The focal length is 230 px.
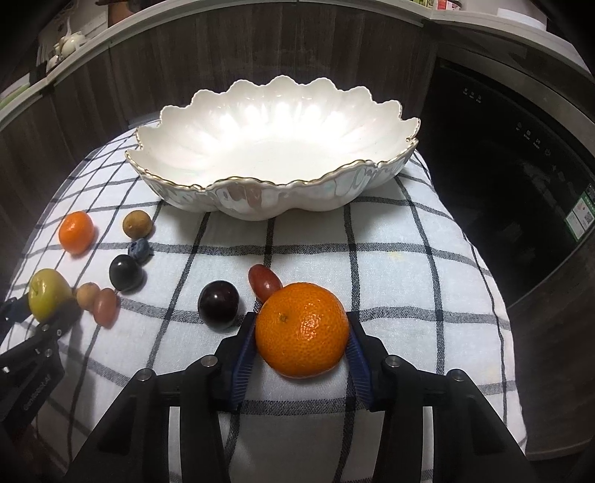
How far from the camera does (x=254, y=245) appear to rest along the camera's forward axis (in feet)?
0.54

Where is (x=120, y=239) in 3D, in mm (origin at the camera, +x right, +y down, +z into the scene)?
(-168, -16, 165)

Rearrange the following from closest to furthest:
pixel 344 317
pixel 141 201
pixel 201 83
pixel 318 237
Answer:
pixel 344 317, pixel 318 237, pixel 141 201, pixel 201 83

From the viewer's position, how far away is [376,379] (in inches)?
2.66

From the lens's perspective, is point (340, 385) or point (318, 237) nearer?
point (340, 385)

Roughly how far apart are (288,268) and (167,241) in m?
0.10

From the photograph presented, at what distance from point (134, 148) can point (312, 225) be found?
0.33 meters

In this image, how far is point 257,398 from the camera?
10.2cm

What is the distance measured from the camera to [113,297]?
12.0 cm

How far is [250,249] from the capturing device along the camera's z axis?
0.16 m

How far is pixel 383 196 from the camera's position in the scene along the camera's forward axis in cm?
19.4

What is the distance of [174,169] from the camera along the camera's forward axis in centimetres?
19.1

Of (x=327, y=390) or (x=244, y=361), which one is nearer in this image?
(x=244, y=361)

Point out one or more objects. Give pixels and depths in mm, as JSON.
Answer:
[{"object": "empty bowl", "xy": [275, 202], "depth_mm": 125}, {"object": "orange", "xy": [302, 328], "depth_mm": 92}]

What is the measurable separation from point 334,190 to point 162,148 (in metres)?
0.19

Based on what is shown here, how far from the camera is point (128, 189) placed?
20.6 cm

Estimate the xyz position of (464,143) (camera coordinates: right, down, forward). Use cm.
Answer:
(39.0, -27.0, 39.5)

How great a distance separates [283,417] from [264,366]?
3.1cm
